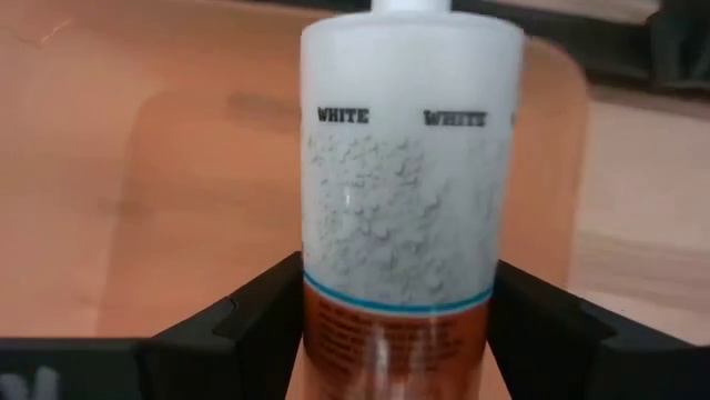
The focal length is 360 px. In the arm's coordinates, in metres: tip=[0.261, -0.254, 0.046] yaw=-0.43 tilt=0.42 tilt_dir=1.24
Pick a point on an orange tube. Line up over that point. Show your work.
Orange tube: pixel (411, 167)
Where the gripper would land: (391, 263)
Error right in the picture ≈ 0.001 m
Error up in the picture ≈ 0.022 m
Picture right, in the arm's axes = (cos(yaw), sin(yaw)) = (cos(-0.43), sin(-0.43)) = (0.909, -0.417)
Picture up, in the arm's axes = (-sin(yaw), cos(yaw)) = (0.417, 0.909)
Move = error right × picture right + error up × picture up = 0.001 × (0.909, -0.417) + 0.022 × (0.417, 0.909) = (0.010, 0.020) m
Target = tip + move = (0.261, -0.254) + (0.010, 0.020) = (0.271, -0.234) m
Distance to move = √(0.010² + 0.020²) = 0.022 m
Lined up to begin with (within 0.02 m)? 0.022 ≥ 0.02, so no
